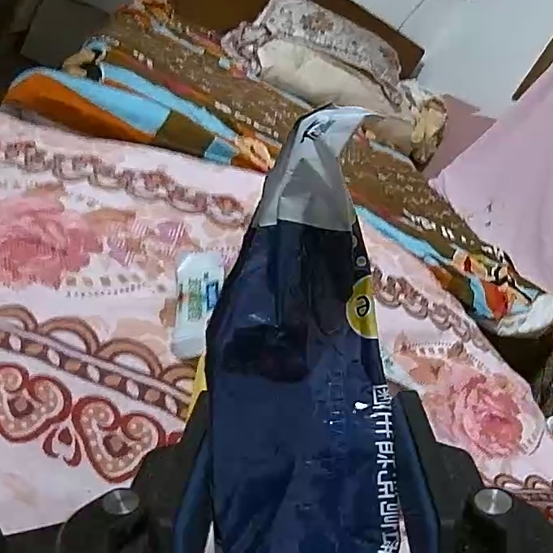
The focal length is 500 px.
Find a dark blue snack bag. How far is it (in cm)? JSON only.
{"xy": [301, 427], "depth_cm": 10.3}
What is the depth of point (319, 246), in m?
0.119
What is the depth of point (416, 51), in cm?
255.5
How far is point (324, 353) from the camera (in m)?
0.112
